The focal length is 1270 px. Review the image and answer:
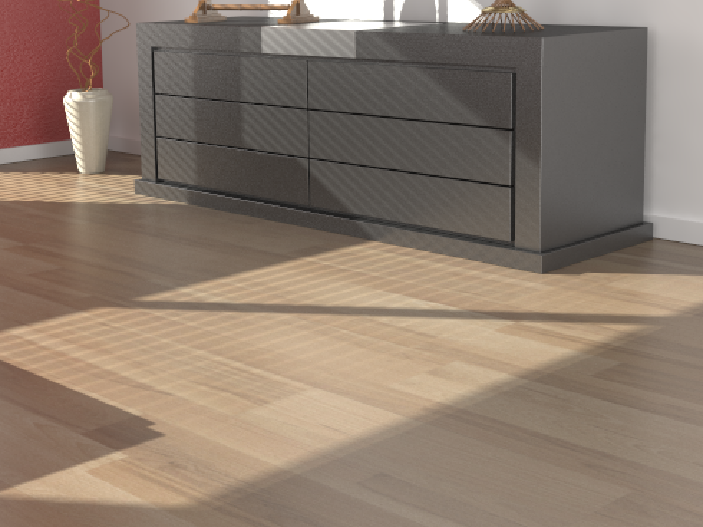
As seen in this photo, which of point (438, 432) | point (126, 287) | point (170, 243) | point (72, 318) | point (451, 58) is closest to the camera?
point (438, 432)

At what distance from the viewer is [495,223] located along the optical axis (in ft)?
11.2

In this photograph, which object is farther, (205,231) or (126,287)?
(205,231)

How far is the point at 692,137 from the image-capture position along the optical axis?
3.61 metres

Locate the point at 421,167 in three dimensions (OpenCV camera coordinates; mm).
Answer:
(194, -270, 3573)

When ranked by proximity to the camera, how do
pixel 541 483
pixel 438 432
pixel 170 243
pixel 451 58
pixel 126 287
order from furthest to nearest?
1. pixel 170 243
2. pixel 451 58
3. pixel 126 287
4. pixel 438 432
5. pixel 541 483

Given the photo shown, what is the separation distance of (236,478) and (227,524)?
17cm

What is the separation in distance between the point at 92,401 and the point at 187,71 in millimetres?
2012

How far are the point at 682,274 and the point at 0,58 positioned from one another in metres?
3.03

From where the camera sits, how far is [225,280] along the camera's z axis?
3285mm

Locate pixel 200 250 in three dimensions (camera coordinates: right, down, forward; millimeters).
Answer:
(-432, -37, 3620)

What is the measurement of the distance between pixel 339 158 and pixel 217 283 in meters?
0.71

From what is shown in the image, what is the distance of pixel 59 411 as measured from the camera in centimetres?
236

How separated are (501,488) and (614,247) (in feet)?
5.47

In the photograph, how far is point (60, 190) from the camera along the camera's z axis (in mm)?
4579

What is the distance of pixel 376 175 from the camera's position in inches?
145

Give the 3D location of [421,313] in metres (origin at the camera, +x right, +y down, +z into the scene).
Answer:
(0.16, 0.11, 2.98)

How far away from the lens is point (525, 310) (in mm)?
2998

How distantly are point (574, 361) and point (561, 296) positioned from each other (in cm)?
50

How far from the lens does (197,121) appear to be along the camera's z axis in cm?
422

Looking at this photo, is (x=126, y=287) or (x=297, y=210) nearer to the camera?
(x=126, y=287)

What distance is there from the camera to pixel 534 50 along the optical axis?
3239mm

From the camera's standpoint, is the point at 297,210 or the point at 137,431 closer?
the point at 137,431
